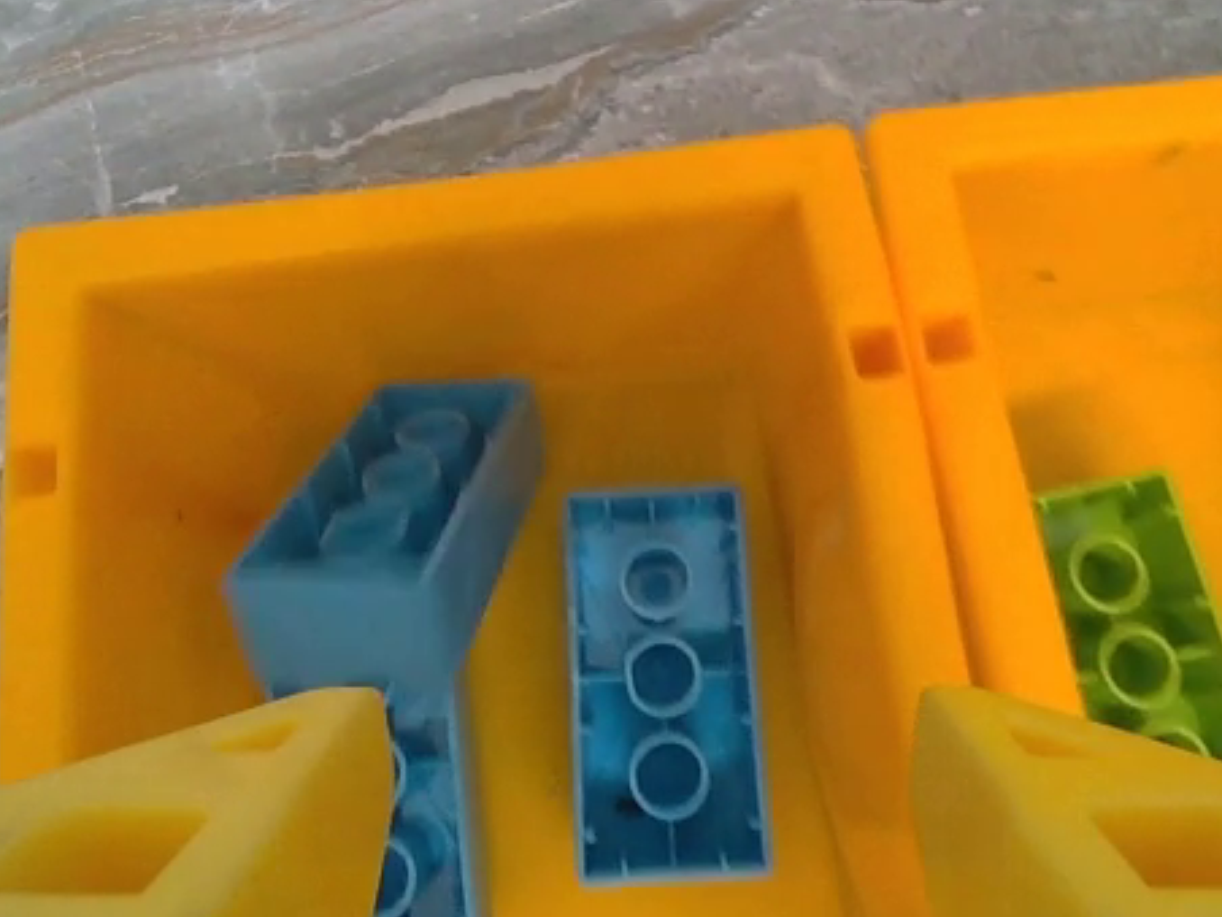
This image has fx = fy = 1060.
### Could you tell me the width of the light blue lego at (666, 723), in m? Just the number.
0.030

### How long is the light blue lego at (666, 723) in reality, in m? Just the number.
0.063

